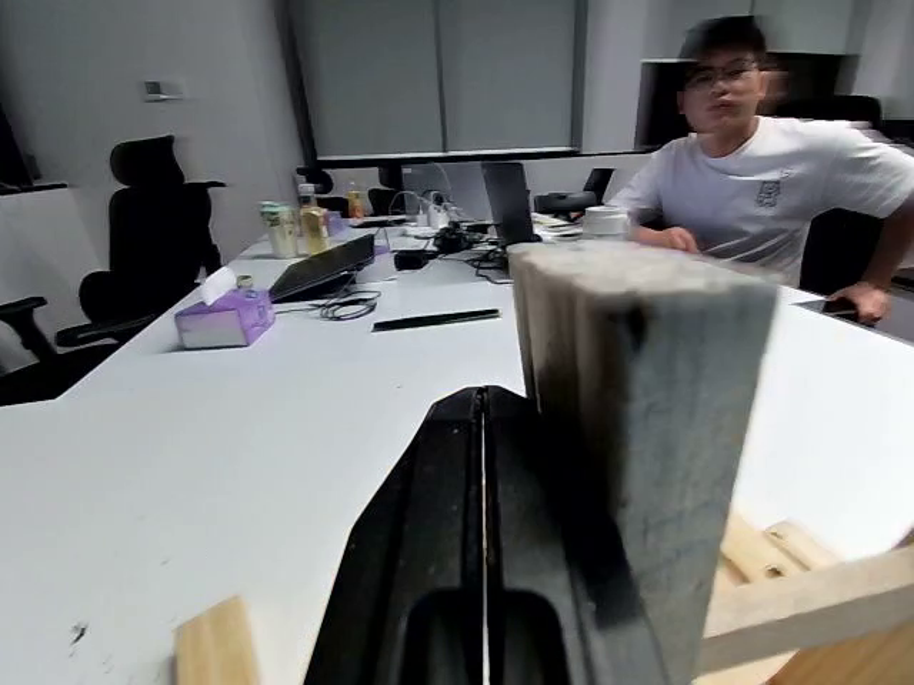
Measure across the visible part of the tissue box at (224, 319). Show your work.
Physical span ≈ 6.8 cm
Endpoints: (218, 299), (234, 345)
Span in pixels = √((234 − 218)² + (345 − 299)²) = 49 px
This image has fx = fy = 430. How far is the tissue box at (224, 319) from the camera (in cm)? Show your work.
Depth = focal length × physical span / span in pixels = 430 × 6.8 / 49 = 59.7 cm
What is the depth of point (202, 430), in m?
0.444
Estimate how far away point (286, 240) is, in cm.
115.3
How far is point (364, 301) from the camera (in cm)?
80.9
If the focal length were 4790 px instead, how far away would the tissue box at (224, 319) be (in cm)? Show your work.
Depth = focal length × physical span / span in pixels = 4790 × 6.8 / 49 = 664.7 cm
